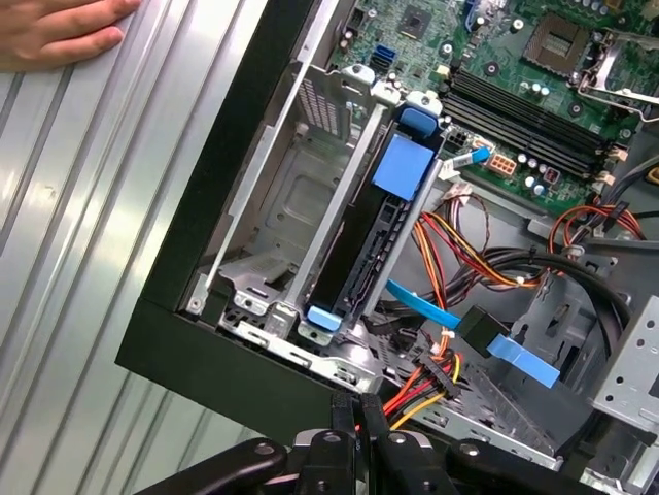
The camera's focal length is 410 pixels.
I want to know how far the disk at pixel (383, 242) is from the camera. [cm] Around 20.5cm.
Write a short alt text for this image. A gripper over the exposed insides of a desktop computer, with a person's fingers in the corner.
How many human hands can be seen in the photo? One hand
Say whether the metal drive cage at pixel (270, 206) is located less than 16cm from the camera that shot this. No.
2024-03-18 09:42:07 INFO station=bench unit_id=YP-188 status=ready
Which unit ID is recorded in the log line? YP-188
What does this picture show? A black gripper reaches toward an open computer case with a green circuit board, colorful wires and a metal drive bay, resting on a ribbed metal surface.
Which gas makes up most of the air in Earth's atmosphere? Nitrogen makes up most of Earth's atmosphere.
